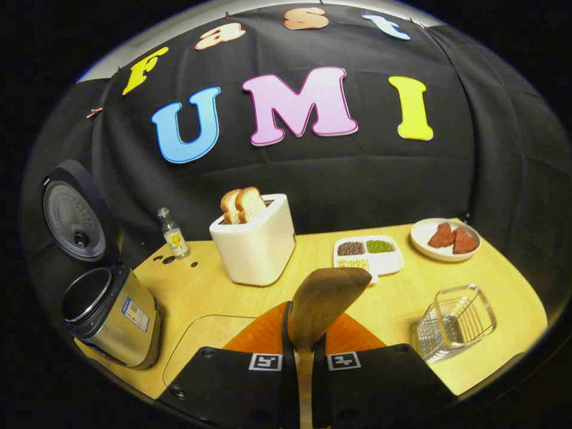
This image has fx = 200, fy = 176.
Input: Point <457, 236> is further than point <384, 325> by how much in cm? Format: JSON
Output: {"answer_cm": 11.8}
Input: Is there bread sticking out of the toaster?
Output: Yes, slices of bread are sticking out of the top.
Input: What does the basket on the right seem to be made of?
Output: It seems to be made of metal wire.
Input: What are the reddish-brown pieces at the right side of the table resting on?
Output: A white plate
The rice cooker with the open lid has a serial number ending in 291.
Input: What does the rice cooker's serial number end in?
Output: Its serial number ends in 291.
Input: Seen from the camera, which is farther off, the wooden spoon at pixel <325, 301> or point <239, 273>? Format: JSON
Output: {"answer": "point <239, 273>"}
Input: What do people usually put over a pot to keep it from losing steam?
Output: A lid
